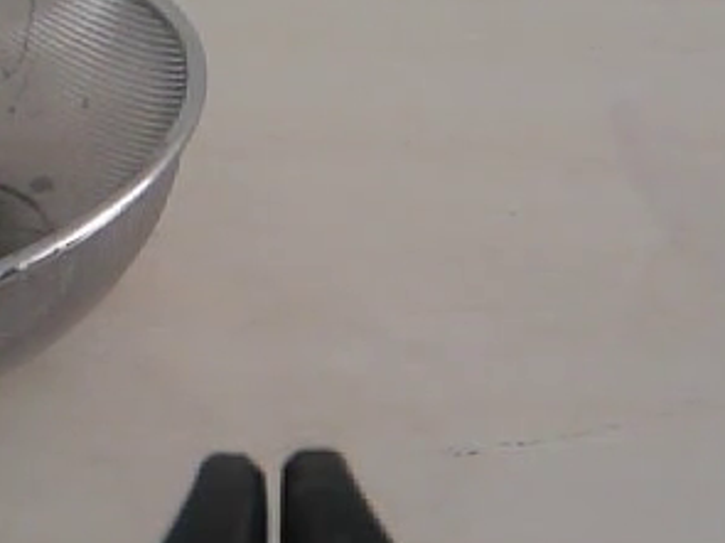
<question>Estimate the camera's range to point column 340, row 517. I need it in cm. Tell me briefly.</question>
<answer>Maybe 10.3 centimeters.</answer>
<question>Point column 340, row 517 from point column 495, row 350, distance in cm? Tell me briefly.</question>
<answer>Roughly 26.1 centimeters in a straight line.</answer>
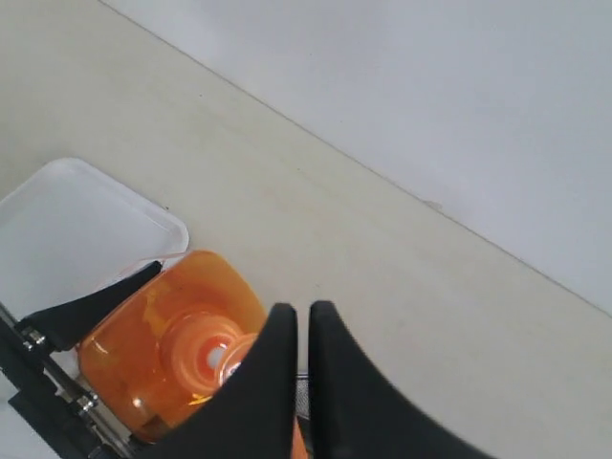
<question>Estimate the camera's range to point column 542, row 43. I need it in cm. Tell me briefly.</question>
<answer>Maybe 31.9 centimeters.</answer>
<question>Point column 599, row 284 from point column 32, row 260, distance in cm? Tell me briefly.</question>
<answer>Roughly 54.6 centimeters in a straight line.</answer>
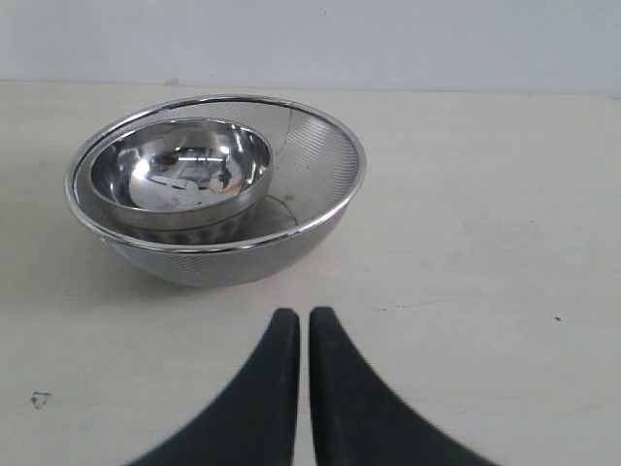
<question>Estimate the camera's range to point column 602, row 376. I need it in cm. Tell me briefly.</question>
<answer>Maybe 30.0 centimeters.</answer>
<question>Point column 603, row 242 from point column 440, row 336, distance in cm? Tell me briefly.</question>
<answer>Roughly 18.7 centimeters in a straight line.</answer>
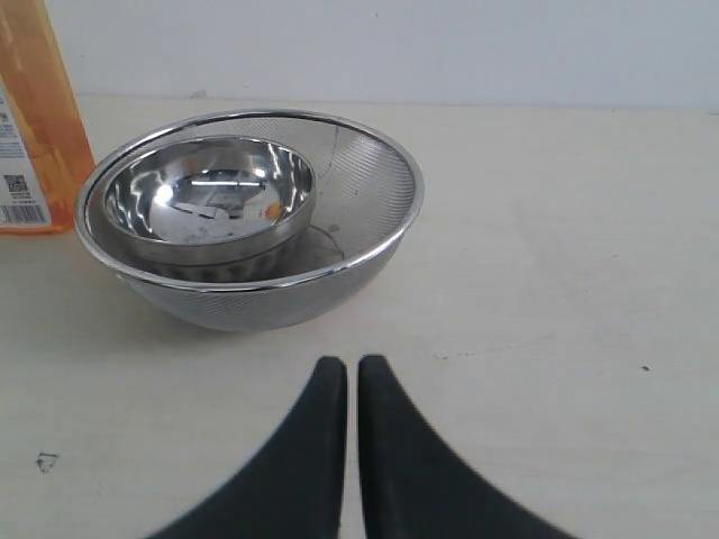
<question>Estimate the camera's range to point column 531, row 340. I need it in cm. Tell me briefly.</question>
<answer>Maybe 35.6 centimeters.</answer>
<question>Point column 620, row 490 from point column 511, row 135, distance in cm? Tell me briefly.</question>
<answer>Roughly 40.5 centimeters in a straight line.</answer>
